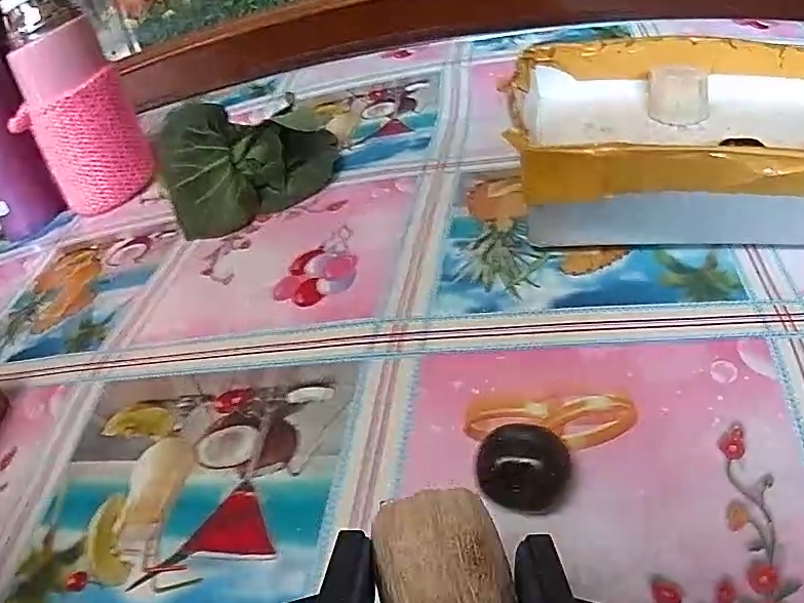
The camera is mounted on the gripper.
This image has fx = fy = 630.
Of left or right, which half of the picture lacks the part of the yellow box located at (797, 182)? Left
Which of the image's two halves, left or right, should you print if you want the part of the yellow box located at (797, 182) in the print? Right
